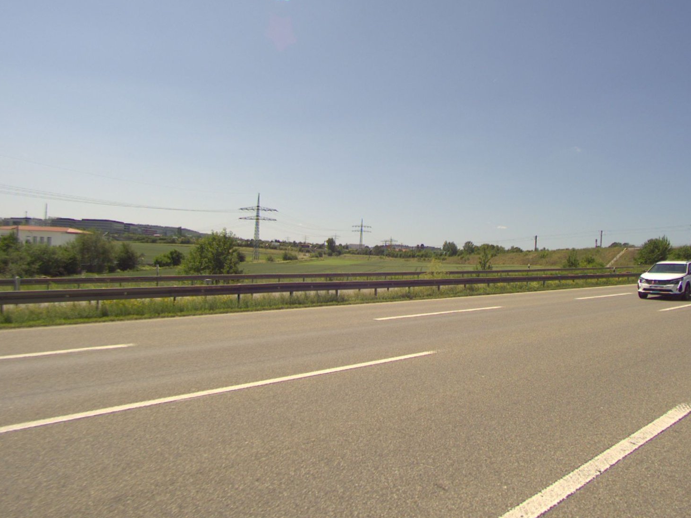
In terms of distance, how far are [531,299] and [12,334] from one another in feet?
55.5

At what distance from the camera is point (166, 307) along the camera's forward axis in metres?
13.5

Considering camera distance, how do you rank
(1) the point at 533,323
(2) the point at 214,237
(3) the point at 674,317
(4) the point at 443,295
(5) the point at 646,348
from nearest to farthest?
(5) the point at 646,348
(1) the point at 533,323
(3) the point at 674,317
(4) the point at 443,295
(2) the point at 214,237

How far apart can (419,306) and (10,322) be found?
443 inches

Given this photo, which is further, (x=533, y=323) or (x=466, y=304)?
(x=466, y=304)

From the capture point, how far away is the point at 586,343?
853cm

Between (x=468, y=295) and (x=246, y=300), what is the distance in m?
9.97

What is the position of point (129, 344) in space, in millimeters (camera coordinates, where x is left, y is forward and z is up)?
(3839, 8485, -1466)

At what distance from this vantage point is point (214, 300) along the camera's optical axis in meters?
14.5

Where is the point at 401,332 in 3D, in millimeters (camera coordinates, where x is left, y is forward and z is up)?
(-1177, 9817, -1484)

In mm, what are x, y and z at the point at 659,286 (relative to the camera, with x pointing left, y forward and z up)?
(-13313, 19421, -1100)

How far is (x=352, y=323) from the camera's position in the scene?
1126 centimetres

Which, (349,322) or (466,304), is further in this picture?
(466,304)

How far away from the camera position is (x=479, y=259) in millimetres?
57008

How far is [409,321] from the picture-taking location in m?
11.5

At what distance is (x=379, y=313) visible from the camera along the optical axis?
531 inches

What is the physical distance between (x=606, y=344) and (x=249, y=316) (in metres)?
8.67

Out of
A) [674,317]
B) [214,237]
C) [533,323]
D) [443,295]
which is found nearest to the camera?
[533,323]

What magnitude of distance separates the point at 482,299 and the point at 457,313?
553 cm

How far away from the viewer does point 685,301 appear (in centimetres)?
1768

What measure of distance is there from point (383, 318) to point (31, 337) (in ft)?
25.3

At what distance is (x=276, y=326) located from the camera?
35.7 feet

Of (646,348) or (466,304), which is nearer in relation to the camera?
(646,348)
